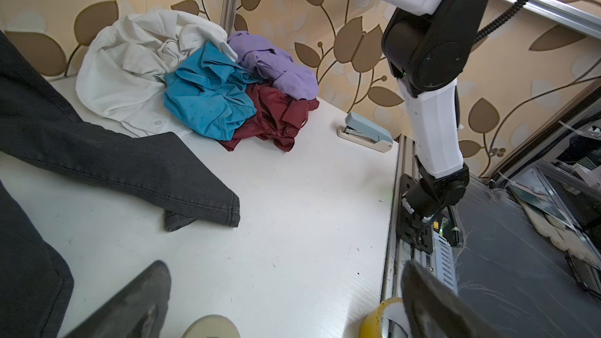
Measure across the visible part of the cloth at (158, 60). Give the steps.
Physical size ≈ 29.3 cm
Opposite edges: (124, 126), (184, 12)
Apparent size = sqrt((184 - 124)^2 + (126 - 12)^2) = 129 px
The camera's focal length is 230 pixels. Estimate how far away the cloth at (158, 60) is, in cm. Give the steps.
Distance from the camera = focal length * physical size / apparent size = 230 * 29.3 / 129 = 52.2 cm
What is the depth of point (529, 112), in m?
0.60
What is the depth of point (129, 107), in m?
0.47
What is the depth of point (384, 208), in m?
0.49
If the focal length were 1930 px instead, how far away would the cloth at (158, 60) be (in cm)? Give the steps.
Distance from the camera = focal length * physical size / apparent size = 1930 * 29.3 / 129 = 438.4 cm
